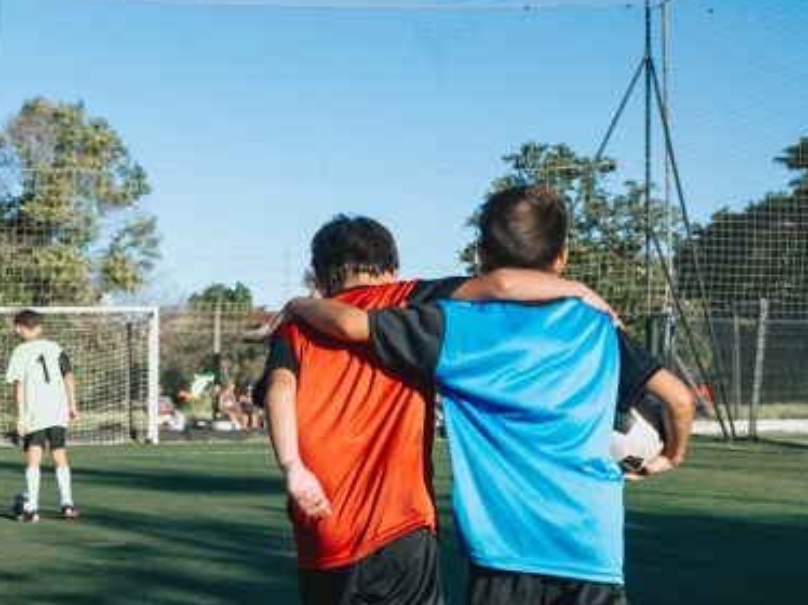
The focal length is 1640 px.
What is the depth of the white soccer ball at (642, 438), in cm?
364.9
